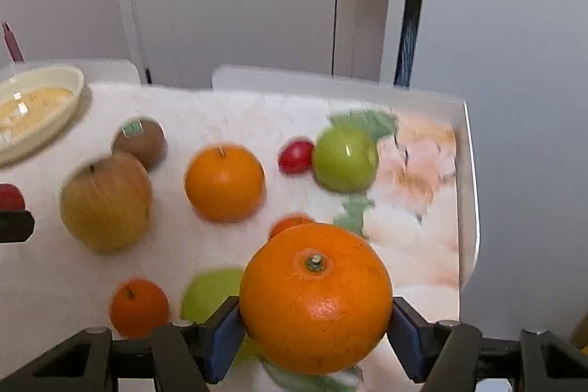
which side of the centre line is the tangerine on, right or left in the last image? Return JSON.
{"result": "left"}
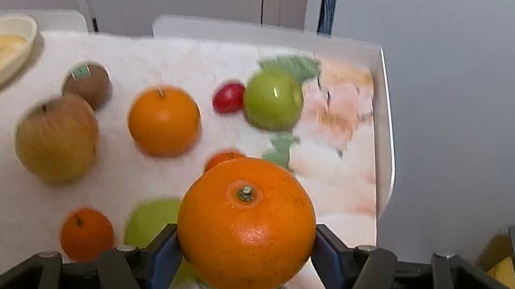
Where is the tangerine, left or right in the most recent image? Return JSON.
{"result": "left"}
